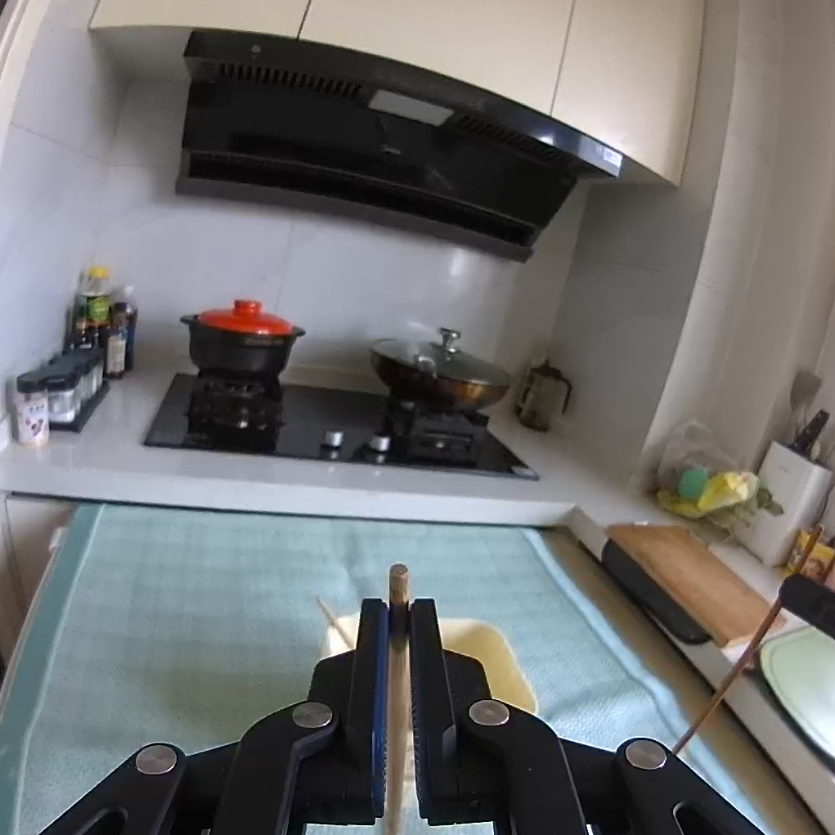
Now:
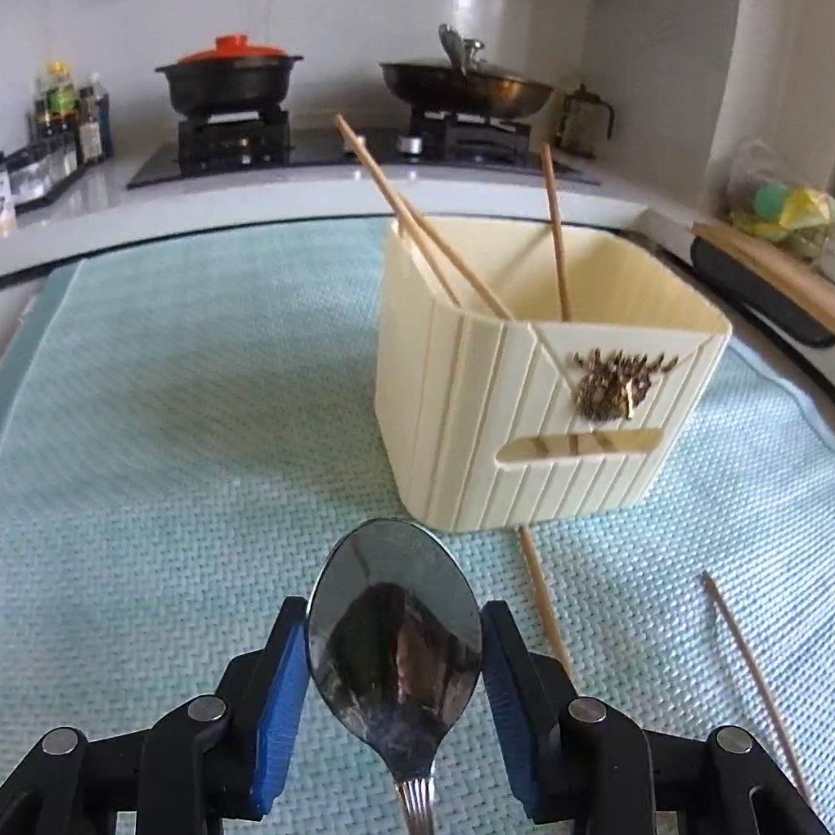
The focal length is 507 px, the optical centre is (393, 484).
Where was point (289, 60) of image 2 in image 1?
[292, 337]
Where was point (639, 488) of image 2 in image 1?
hidden
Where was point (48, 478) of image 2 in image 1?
[88, 721]
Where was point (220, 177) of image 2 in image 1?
[220, 455]
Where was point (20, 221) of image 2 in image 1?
[51, 440]
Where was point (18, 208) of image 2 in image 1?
[51, 426]
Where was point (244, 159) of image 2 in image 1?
[243, 424]
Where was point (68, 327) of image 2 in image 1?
[93, 583]
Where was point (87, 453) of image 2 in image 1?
[116, 710]
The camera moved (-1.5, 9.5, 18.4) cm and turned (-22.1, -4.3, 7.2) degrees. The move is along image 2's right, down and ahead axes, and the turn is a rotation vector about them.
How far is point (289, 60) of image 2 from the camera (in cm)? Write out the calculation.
Match in image 1: (292, 337)
Lens distortion: too large to triangulate
Depth by eye ≈ 59.6 cm
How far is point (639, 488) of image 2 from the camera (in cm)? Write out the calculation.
Match in image 1: hidden, so can't triangulate
Depth by eye ≈ 26.8 cm
